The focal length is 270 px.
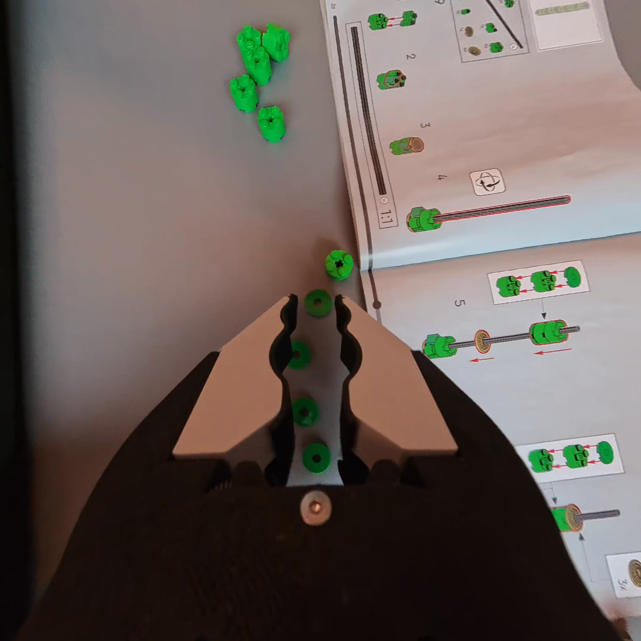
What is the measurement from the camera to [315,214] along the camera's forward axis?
16.7cm

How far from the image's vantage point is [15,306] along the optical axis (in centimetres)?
16.3

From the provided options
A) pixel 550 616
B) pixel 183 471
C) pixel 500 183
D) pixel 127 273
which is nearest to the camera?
pixel 550 616

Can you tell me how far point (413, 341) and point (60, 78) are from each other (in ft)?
0.963

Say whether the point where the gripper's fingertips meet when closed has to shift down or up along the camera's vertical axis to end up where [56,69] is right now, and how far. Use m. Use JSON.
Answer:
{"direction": "up", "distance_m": 0.159}

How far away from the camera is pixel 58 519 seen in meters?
0.153

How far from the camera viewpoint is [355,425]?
2.76 inches

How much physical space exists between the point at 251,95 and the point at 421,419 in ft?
0.665

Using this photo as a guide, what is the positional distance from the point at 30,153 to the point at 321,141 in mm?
194

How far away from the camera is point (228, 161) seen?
17.3 centimetres

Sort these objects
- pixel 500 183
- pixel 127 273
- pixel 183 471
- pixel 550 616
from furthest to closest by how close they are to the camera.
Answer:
1. pixel 127 273
2. pixel 500 183
3. pixel 183 471
4. pixel 550 616

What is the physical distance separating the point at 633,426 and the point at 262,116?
10.73 inches

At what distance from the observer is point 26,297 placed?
16.8cm

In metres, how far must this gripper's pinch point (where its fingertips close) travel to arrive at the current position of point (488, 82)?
0.174

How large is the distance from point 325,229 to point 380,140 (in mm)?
65

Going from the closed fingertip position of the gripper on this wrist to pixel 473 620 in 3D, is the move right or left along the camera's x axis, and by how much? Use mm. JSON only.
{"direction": "right", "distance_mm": 23}

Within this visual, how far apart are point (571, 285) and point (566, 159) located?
0.069 meters

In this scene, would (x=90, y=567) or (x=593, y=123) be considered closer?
(x=90, y=567)

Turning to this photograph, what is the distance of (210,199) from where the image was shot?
0.171 meters

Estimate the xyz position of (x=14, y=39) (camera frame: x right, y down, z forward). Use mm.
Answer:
(-215, -197, 189)

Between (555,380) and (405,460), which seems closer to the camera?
(405,460)

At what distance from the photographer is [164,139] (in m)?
0.177

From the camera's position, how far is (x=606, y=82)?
6.44 inches

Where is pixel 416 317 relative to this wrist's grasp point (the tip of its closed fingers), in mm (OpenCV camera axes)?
(56, 12, 0)

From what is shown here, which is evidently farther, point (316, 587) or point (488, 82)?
point (488, 82)

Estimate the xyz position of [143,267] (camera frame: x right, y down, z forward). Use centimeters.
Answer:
(-11.1, -3.3, 16.8)

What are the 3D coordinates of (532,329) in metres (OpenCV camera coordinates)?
(0.119, 0.005, 0.150)
